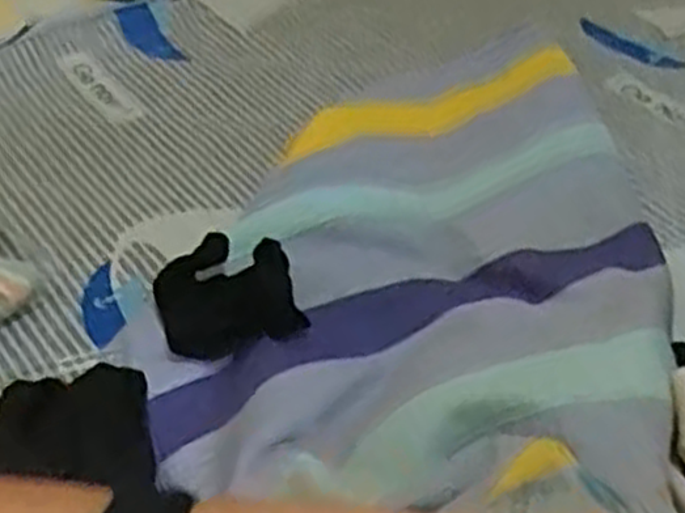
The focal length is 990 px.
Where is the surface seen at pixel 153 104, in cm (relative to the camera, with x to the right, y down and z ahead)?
(-16.4, -13.3, 86.0)

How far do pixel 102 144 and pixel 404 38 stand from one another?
0.306 meters

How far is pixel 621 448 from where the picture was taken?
0.532 m

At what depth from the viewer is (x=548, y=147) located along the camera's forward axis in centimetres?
77.6

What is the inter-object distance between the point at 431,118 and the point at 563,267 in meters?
0.205

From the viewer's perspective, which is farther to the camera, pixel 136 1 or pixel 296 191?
pixel 136 1

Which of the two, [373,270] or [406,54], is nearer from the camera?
[373,270]

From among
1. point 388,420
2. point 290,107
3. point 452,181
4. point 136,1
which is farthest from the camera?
point 136,1

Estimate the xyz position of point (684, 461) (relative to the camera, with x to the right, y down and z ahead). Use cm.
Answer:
(18.6, 11.2, 54.6)

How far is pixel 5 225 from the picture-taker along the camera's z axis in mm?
718

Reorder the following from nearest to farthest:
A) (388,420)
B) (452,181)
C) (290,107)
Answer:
(388,420) < (452,181) < (290,107)

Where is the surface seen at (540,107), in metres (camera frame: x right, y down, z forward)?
(0.164, -0.123, 0.824)

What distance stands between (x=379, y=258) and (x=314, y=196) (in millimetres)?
65

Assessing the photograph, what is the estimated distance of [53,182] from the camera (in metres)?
0.776

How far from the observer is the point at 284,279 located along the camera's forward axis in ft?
2.055

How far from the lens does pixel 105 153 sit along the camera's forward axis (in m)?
0.814

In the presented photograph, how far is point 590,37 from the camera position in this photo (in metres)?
0.952

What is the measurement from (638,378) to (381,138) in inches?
11.64

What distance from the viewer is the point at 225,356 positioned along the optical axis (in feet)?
1.990

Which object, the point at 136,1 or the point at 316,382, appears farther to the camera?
the point at 136,1

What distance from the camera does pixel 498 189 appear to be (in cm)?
73.9

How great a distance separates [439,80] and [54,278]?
1.307 ft

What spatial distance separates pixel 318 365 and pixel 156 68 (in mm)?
402
